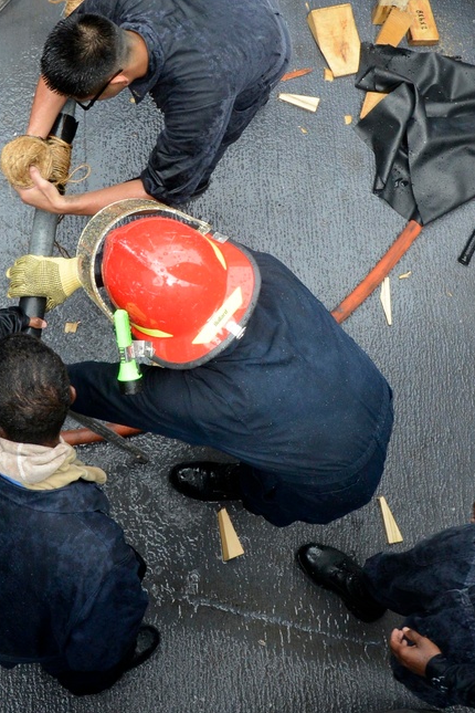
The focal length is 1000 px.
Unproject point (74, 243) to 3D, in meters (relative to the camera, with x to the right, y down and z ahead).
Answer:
(-0.70, -0.48, 4.19)

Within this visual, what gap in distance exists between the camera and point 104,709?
3724mm

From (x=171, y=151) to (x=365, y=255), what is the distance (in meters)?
1.34

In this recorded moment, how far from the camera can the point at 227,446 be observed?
3.10 meters

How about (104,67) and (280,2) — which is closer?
(104,67)

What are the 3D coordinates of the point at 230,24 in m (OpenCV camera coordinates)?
(-0.02, -1.12, 3.29)

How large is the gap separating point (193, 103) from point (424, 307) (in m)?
1.64

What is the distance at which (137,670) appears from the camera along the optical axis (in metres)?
3.78

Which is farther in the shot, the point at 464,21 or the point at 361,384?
the point at 464,21

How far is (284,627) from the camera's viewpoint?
3935 millimetres

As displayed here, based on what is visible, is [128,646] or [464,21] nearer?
[128,646]

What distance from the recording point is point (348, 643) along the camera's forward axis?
3982 mm

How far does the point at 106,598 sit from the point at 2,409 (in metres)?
0.67

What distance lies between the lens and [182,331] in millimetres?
2714

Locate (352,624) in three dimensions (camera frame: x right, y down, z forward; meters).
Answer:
(0.43, 1.01, 4.02)

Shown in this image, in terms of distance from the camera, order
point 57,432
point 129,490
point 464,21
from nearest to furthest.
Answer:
1. point 57,432
2. point 129,490
3. point 464,21

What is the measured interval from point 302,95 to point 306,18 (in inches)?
16.6

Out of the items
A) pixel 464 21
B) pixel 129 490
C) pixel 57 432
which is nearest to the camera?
pixel 57 432

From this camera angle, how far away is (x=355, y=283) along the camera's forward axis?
4.39 meters

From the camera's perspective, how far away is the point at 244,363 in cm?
291

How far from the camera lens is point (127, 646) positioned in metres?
3.10

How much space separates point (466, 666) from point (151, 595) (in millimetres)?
1164

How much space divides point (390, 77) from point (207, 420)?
7.73 feet
